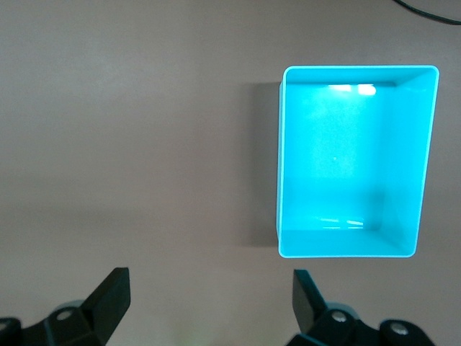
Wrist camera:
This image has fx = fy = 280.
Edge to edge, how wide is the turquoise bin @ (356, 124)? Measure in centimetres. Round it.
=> 24 centimetres.
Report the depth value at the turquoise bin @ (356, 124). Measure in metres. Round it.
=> 0.54 metres.
